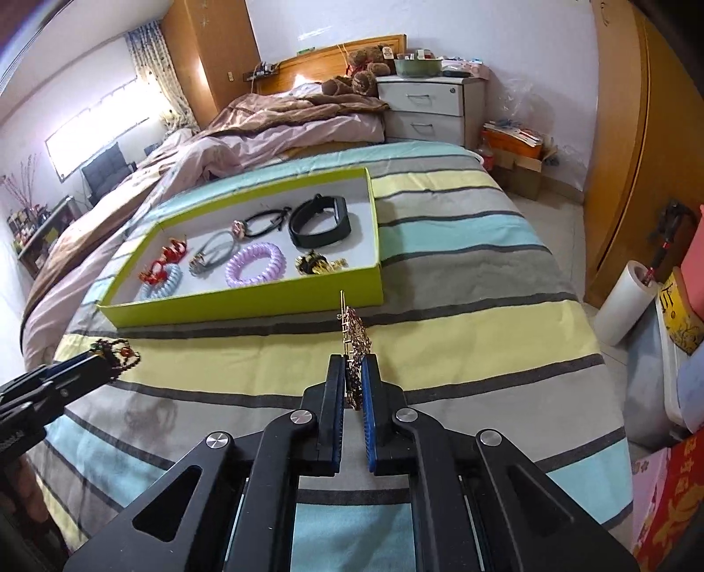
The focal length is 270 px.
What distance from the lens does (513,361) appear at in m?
0.13

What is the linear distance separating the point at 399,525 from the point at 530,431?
7.8 centimetres

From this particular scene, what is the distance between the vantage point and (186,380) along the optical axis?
15.9cm

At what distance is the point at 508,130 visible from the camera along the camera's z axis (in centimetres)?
95.4

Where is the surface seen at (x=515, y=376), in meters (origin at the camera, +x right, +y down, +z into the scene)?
(0.090, 0.044, 0.123)

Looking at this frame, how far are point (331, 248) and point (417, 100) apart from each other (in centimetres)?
107.6

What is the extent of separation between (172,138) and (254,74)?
1.01 meters

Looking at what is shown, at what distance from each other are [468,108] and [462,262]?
3.621 feet

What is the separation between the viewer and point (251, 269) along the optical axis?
0.22m

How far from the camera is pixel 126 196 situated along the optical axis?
95.0 centimetres

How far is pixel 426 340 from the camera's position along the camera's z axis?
15.1cm

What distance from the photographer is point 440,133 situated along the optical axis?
96.4 cm

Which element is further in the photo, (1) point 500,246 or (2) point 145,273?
(2) point 145,273

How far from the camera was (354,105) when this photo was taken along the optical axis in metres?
0.98

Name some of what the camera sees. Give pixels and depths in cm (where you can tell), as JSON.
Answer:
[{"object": "lime-green tray", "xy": [247, 308], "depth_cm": 17.4}, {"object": "pink rhinestone earring", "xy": [355, 339]}, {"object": "paper roll", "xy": [625, 308]}]

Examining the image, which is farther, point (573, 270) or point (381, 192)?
point (573, 270)

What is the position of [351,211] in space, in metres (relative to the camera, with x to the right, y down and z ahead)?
(0.002, -0.081, 0.253)

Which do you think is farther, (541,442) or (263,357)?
(263,357)
